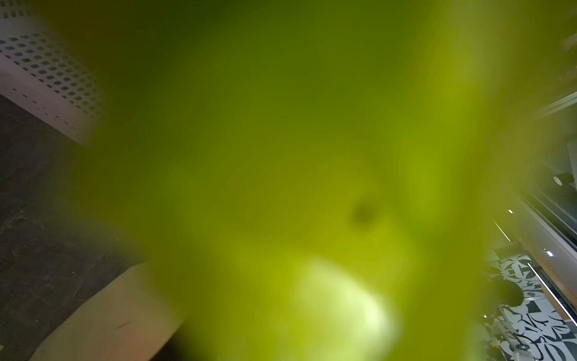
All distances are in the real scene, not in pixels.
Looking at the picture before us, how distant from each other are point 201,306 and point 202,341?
0.036m

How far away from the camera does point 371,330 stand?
0.229 feet

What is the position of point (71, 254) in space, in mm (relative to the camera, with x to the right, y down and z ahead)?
(-263, 86, 248)

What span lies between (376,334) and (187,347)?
60mm

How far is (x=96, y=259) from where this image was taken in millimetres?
262

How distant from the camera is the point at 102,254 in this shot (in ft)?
0.883

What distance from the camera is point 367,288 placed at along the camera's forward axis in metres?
0.121

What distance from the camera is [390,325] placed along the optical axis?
10.9 cm

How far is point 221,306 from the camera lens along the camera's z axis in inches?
3.66

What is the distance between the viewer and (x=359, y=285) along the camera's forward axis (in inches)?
4.82

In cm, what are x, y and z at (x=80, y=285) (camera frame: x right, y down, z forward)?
(-24.7, 11.9, 24.2)

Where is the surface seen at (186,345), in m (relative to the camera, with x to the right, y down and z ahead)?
(-0.031, 0.048, 0.063)

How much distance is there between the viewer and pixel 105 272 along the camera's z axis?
26.4 cm

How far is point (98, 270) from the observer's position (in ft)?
0.851

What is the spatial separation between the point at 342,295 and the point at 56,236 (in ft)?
1.104
